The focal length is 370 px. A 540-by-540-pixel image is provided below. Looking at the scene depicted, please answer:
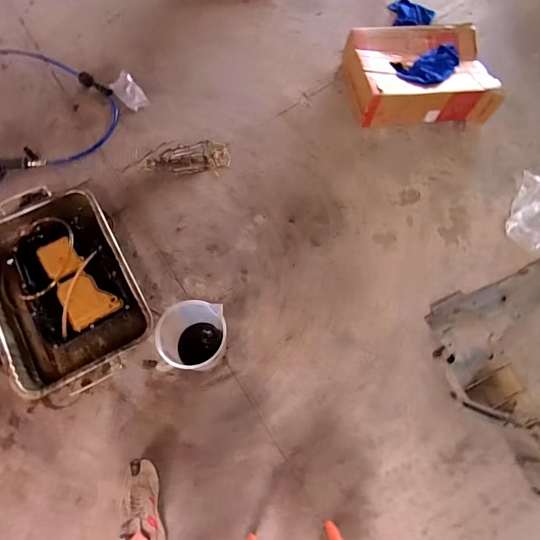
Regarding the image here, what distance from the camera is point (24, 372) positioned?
1.11 meters

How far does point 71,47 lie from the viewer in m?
1.67

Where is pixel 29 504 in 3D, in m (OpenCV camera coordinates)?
(-0.691, 0.674, 1.070)

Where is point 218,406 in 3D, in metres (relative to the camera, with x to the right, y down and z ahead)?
(-0.168, 0.443, 1.208)

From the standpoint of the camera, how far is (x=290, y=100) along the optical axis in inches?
66.09

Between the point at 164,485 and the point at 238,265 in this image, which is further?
the point at 238,265

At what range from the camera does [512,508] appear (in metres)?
1.17

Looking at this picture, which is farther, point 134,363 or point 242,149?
point 242,149

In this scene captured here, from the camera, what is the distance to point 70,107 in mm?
1527

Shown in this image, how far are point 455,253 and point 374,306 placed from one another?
16.43 inches

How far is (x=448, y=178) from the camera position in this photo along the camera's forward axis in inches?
63.24

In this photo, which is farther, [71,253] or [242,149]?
[242,149]

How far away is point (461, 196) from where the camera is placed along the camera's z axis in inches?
62.31

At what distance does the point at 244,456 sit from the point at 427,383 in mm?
647

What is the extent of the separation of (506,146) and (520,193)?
23.8 cm

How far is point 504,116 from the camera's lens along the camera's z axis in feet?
5.59

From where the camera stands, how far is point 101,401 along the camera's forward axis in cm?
117.1

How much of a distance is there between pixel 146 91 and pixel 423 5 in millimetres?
1455

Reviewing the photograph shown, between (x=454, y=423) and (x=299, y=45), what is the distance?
69.54 inches

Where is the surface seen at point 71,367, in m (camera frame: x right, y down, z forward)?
(-0.641, 0.314, 1.200)

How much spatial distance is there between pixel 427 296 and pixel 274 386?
66.0 centimetres

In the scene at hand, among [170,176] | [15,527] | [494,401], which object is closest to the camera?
[15,527]

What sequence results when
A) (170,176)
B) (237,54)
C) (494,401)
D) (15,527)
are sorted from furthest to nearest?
(237,54)
(170,176)
(494,401)
(15,527)
